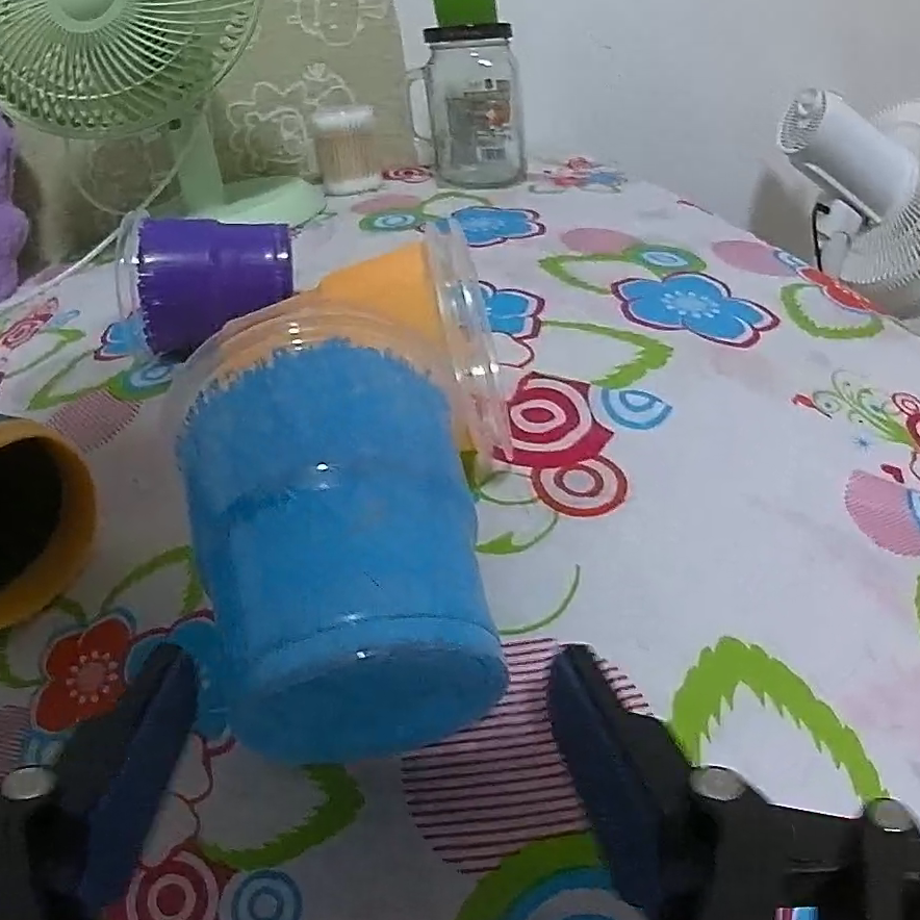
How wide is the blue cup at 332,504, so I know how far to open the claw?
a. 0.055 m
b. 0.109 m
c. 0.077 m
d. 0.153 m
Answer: a
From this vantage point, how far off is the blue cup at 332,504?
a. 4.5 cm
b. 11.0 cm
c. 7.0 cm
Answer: b
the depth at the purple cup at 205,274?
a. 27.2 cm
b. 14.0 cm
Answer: a
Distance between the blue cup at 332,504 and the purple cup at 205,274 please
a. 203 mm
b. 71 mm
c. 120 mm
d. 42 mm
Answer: a
